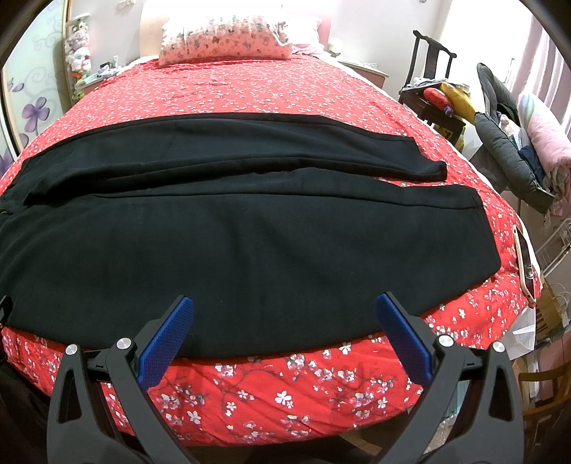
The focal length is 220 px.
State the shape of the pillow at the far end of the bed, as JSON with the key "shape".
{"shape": "roughly rectangular"}
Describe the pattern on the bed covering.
It is red with a print of small white flowers.
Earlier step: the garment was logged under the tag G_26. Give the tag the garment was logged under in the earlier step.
G_26
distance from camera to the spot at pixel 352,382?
approximately 12.5 cm
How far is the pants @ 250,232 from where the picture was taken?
approximately 18.4 cm
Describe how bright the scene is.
The scene is brightly lit, with the strongest light toward the back.
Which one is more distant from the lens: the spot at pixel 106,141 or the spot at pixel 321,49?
the spot at pixel 321,49
